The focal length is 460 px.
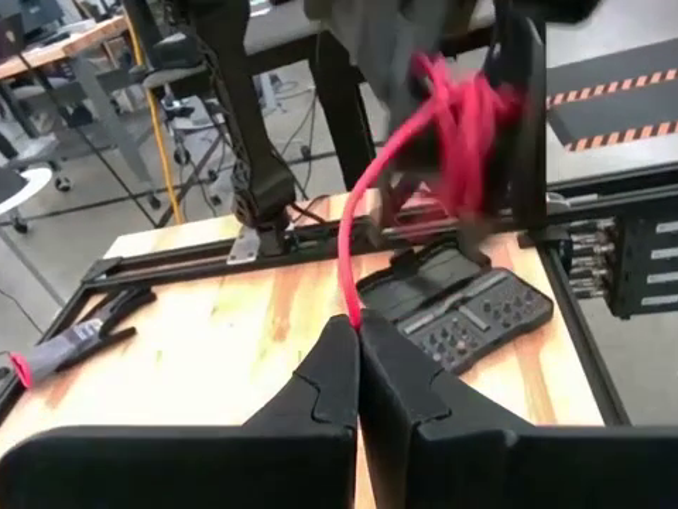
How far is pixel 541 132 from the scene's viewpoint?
550mm

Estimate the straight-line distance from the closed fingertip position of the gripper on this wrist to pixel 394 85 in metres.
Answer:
0.102

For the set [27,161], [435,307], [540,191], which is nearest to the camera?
[435,307]

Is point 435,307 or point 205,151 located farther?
point 205,151

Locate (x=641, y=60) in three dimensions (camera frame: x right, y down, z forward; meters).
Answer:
(1.621, -1.043, 2.538)

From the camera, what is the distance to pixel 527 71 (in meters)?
0.504

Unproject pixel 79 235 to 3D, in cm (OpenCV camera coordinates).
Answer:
(-167.3, -12.3, 284.3)

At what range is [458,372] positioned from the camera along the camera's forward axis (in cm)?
48.1

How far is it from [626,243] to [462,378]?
0.320 meters

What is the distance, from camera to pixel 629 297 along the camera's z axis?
0.675 m

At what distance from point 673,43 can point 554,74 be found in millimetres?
607

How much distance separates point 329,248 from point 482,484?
0.650 m

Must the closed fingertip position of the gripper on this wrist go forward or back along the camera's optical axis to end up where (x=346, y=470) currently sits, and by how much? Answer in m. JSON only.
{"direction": "back", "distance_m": 0.076}

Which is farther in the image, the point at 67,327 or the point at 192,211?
the point at 192,211

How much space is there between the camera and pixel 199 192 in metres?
2.779

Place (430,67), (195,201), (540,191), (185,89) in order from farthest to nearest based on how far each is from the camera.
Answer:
(195,201)
(185,89)
(540,191)
(430,67)

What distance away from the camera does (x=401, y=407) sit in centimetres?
6.5

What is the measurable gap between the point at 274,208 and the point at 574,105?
2.212m

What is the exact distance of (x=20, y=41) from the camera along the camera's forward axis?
2.774 metres

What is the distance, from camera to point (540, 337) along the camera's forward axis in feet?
1.632

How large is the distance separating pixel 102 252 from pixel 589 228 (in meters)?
2.586

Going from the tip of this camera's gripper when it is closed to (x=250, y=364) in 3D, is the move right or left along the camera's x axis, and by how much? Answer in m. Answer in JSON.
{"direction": "left", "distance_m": 0.116}

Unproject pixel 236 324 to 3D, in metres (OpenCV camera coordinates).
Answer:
(-0.146, 0.099, 0.638)

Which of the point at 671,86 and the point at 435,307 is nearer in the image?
the point at 435,307

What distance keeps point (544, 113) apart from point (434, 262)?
22.1cm

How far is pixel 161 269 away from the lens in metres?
0.778

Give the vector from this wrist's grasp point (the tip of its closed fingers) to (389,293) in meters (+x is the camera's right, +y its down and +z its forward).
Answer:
(0.060, 0.030, 0.487)
